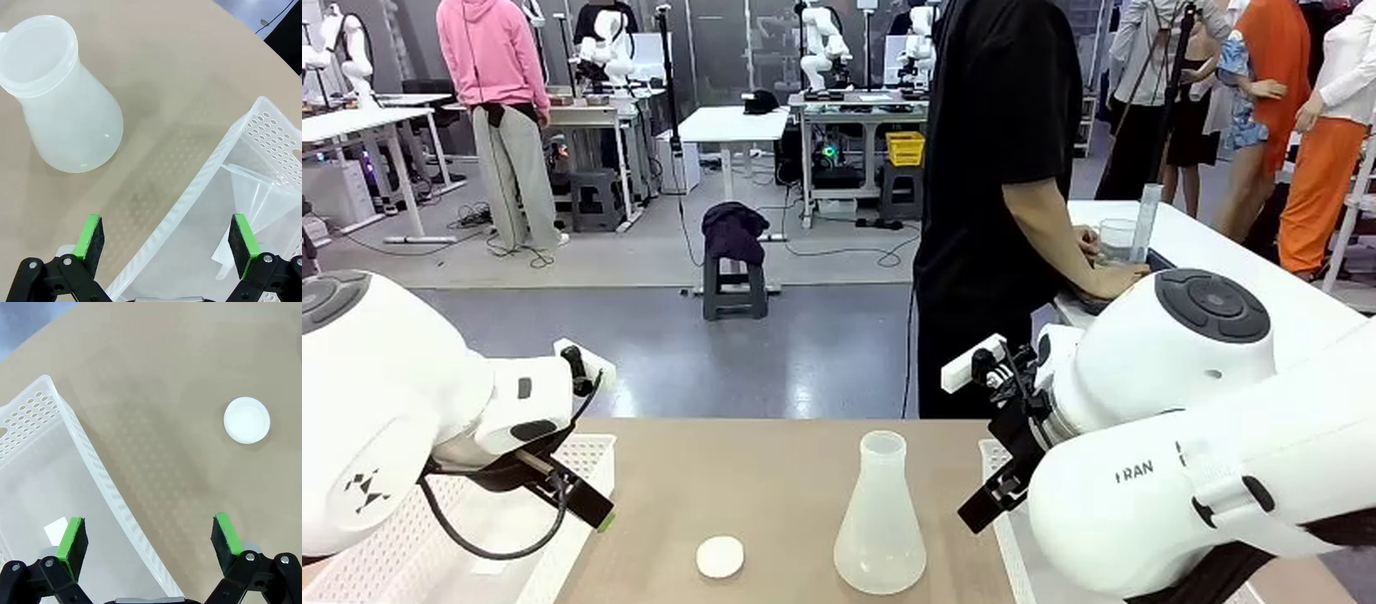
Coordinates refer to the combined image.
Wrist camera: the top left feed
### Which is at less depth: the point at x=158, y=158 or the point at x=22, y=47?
the point at x=22, y=47

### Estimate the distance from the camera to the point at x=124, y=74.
approx. 27.9 centimetres

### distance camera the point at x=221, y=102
approx. 29.1 centimetres

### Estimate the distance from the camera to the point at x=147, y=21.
approx. 29.5 centimetres

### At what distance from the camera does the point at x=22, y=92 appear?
approx. 9.9 centimetres

